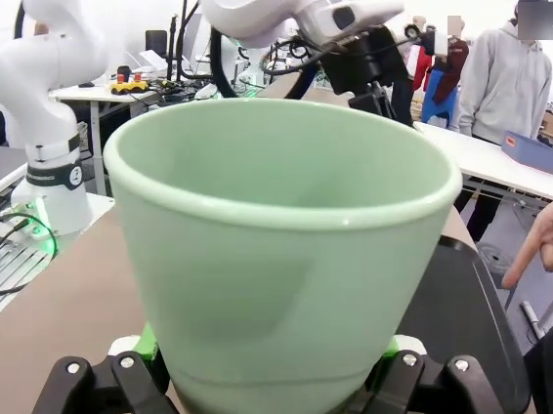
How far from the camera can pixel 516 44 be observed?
1301 millimetres

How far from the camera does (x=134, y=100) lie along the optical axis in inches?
62.48

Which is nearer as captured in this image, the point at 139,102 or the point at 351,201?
the point at 351,201

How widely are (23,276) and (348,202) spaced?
2.090 ft

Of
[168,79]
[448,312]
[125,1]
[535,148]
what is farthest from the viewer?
[125,1]

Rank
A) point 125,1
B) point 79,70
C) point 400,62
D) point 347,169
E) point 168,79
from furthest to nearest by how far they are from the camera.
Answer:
1. point 125,1
2. point 168,79
3. point 79,70
4. point 400,62
5. point 347,169

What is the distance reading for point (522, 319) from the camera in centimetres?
163.0

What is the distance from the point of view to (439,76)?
3.022 metres

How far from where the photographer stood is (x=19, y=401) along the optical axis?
21.4 centimetres

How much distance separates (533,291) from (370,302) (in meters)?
2.541

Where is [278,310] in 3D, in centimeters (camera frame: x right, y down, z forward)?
(0.0, 1.9, 6.3)

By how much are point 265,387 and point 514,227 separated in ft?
10.764

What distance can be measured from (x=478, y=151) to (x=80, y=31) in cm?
135.9

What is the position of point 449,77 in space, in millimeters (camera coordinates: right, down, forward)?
(1650, -1240, 2937)

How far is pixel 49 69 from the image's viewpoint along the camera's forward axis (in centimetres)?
48.8

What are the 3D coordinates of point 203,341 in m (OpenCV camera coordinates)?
(-0.016, 0.029, 0.073)

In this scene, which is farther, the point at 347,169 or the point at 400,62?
the point at 400,62

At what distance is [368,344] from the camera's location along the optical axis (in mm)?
78

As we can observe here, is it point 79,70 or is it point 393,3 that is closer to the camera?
point 393,3

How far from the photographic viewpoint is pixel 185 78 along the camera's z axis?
1.965 m

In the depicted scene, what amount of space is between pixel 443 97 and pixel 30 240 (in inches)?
135.97

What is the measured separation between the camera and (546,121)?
314.0 centimetres

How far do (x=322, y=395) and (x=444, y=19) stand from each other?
414.4 centimetres
